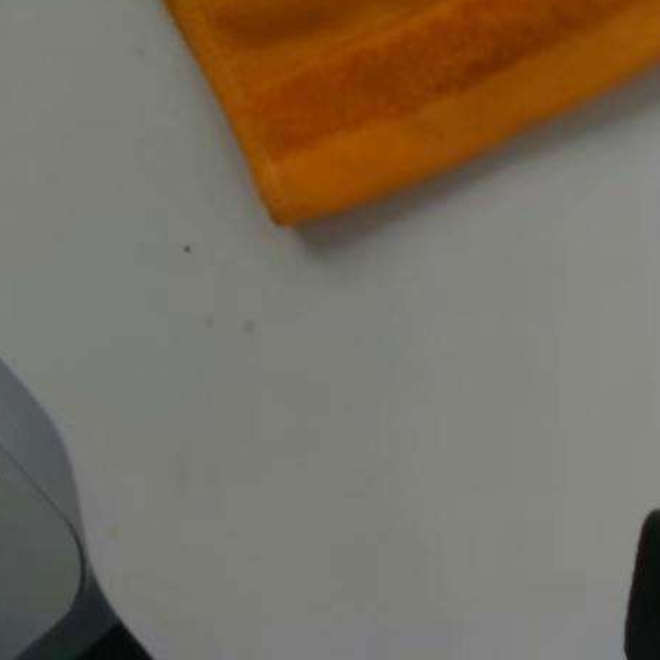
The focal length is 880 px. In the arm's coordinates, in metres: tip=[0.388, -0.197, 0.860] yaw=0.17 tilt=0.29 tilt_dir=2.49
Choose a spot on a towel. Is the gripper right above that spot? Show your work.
Towel: at (363, 79)
Where the gripper would land: (350, 337)
Error right in the image ~ 0.002 m
Error up in the image ~ 0.070 m
Image right, in the arm's axes = (cos(yaw), sin(yaw)) = (cos(0.17), sin(0.17)) = (0.986, 0.169)
Image up, in the arm's axes = (-sin(yaw), cos(yaw)) = (-0.169, 0.986)
Move = error right * image right + error up * image up = 0.002 * (0.986, 0.169) + 0.070 * (-0.169, 0.986) = (-0.010, 0.069) m
Target = tip + move = (0.388, -0.197) + (-0.010, 0.069) = (0.378, -0.128) m
Length of the move = sqrt((-0.010)**2 + 0.069**2) = 0.070 m
Lined up (within 0.02 m)? 0.070 >= 0.02, so no
